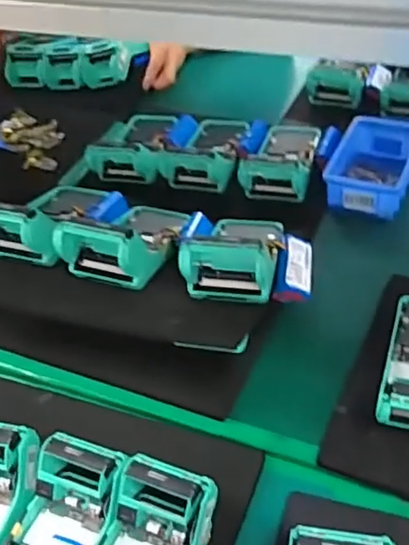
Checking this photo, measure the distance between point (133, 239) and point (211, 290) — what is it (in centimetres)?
8.5

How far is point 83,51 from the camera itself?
3.475 feet

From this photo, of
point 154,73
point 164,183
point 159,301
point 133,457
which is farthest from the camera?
point 154,73

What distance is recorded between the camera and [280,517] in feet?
1.541

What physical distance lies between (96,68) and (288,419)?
753 mm

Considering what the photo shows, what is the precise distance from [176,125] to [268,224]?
30.9 centimetres

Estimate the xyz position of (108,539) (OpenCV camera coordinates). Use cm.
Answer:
(-8.0, 22.1, 45.1)

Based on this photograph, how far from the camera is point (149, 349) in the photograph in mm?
640

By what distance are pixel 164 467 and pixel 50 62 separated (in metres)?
0.877

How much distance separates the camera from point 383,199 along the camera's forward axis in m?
0.706

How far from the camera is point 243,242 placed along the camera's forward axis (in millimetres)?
498

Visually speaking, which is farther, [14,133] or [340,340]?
[14,133]

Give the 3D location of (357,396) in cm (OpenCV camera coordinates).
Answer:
(14.5, 11.7, 52.1)

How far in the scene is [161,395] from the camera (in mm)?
579

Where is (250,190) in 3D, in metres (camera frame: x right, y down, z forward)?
(0.060, -0.102, 0.752)

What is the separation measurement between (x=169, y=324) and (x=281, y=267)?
13.5 cm

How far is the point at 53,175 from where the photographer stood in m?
0.909

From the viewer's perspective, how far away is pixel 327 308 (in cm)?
62.5

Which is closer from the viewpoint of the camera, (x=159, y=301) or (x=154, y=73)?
(x=159, y=301)

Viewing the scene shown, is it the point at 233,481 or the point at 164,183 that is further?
the point at 164,183

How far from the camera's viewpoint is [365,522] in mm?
450

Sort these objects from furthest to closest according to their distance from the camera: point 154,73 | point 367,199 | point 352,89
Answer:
1. point 154,73
2. point 352,89
3. point 367,199

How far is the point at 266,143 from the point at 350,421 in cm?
46.2
